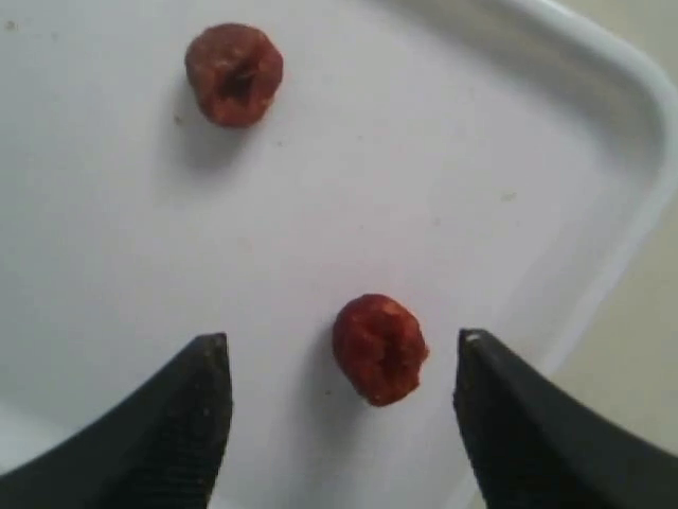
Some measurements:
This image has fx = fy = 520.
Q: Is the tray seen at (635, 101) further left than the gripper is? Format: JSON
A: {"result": false}
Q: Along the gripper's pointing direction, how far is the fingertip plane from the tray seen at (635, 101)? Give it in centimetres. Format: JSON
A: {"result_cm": 4.7}
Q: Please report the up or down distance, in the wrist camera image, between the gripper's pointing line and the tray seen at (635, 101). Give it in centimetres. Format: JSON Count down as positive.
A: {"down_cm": -5.4}
